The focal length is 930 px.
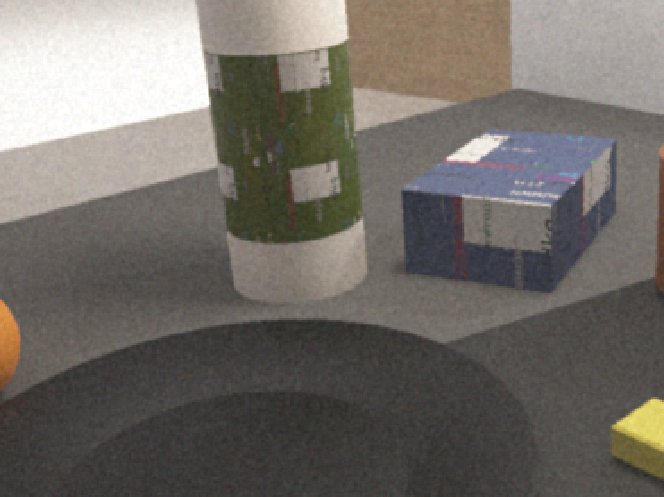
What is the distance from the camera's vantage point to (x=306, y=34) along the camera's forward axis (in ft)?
1.75

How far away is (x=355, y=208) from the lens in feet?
1.95

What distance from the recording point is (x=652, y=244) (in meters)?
0.62

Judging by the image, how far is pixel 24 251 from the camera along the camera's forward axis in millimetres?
720

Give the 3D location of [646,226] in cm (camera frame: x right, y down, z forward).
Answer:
(22.7, -1.6, 65.3)

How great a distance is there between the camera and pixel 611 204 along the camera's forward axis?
2.189 feet

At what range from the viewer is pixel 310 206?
0.57 meters

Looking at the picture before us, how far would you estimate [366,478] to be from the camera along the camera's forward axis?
0.41m

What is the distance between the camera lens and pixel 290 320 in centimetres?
52.8

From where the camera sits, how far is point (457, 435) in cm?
41.7
